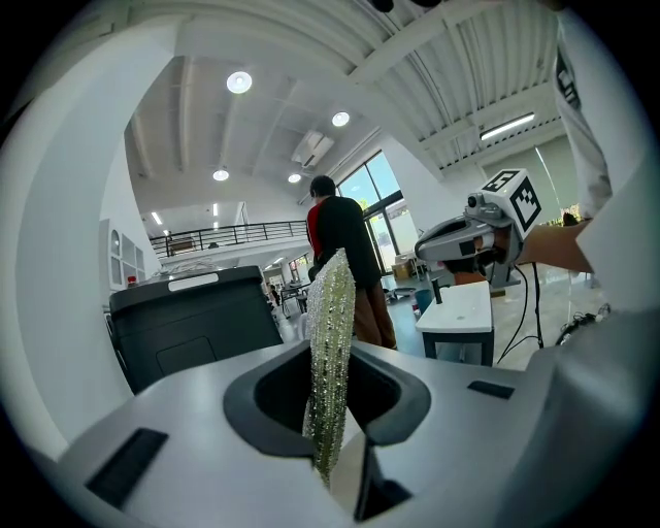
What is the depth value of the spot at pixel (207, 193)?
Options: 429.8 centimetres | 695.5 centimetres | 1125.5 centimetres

429.8 centimetres

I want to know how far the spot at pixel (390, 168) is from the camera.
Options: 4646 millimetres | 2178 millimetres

4646 millimetres

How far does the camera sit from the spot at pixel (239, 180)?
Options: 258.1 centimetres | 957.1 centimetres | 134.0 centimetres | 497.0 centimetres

497.0 centimetres

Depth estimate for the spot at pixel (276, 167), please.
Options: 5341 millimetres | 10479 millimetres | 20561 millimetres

5341 millimetres

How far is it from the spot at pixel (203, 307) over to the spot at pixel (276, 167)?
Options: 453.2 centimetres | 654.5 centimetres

654.5 centimetres

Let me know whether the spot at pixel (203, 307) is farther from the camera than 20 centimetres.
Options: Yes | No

Yes

